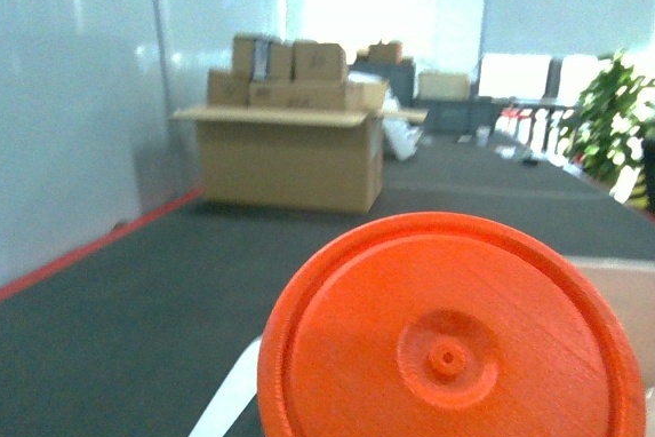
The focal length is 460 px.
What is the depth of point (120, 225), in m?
1.03
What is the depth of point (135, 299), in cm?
72.0
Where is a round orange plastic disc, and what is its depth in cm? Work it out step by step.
Location: (449, 382)
Edge pixels: (258, 373), (638, 373)
Span in the image = 638 - 258 = 380 px
Actual span ≈ 5.3 cm
Distance = focal length × actual span / span in the image = 460 × 5.3 / 380 = 6.4 cm
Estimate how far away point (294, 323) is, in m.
0.07
